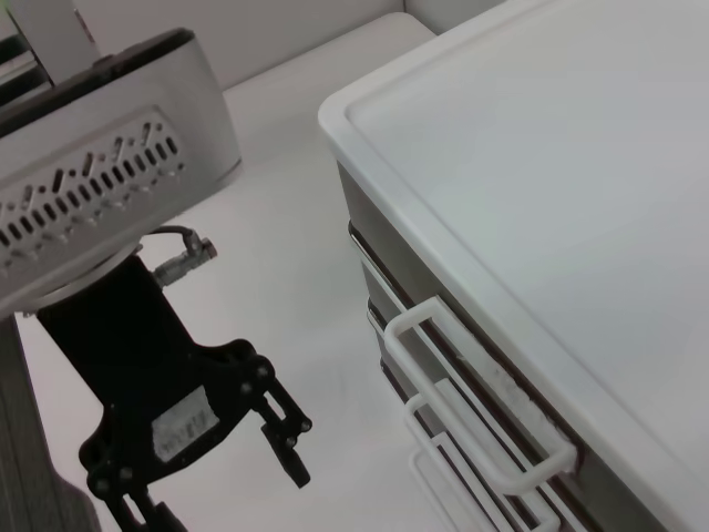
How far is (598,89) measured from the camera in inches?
13.74

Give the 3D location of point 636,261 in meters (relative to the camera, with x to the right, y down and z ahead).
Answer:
(0.124, 0.001, 0.286)

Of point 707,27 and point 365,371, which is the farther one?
point 365,371

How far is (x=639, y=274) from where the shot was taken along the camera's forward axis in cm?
28.2

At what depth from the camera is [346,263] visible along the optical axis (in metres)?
0.658

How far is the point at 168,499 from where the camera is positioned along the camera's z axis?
0.550m

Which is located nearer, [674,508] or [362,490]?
[674,508]

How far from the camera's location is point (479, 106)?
356 millimetres

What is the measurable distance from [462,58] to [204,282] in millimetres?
376

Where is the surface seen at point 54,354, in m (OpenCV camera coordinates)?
(-0.267, 0.090, 0.659)

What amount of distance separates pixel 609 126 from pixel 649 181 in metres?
0.038

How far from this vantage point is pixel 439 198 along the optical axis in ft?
1.057

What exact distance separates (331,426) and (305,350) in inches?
2.98

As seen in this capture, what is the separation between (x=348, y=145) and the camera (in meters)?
0.351

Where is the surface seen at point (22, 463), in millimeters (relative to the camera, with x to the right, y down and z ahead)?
(-642, 419, 1422)

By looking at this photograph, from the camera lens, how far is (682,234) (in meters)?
0.290

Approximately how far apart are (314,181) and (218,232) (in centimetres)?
11.4

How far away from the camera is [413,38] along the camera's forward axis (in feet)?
2.789

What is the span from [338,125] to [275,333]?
300 mm

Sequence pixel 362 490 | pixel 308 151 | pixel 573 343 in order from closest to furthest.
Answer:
pixel 573 343 < pixel 362 490 < pixel 308 151

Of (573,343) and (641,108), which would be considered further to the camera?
(641,108)

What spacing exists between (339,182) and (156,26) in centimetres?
26.6

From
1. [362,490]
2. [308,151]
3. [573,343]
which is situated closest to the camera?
[573,343]
